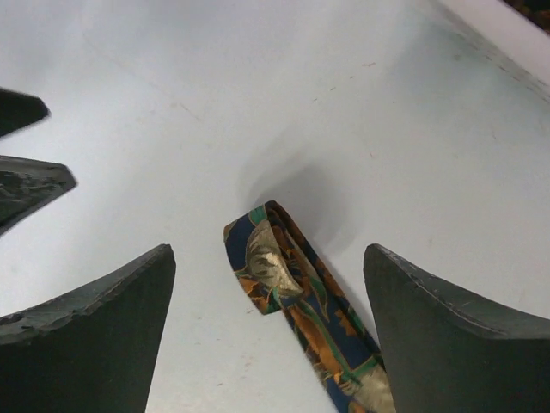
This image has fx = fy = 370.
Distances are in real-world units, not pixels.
Operator: Please determine how far apart the point at (192, 377) and the point at (270, 120) are. Say it as you would aloud.
Robot: Twenty-one centimetres
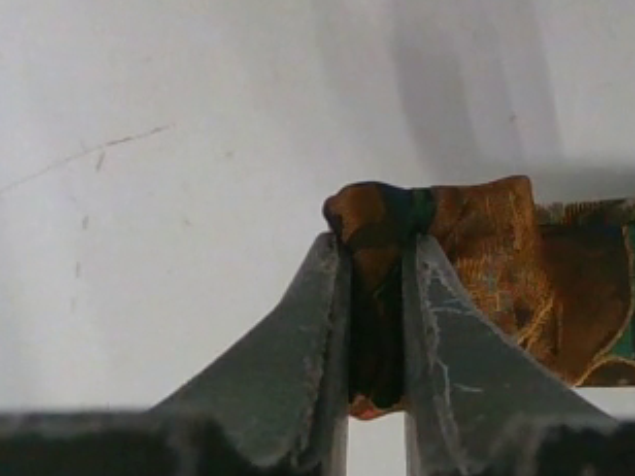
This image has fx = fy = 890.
Operator: Please determine how far apart the point at (386, 264) and the point at (203, 295) are. Say it as you would aloud.
Robot: Twelve centimetres
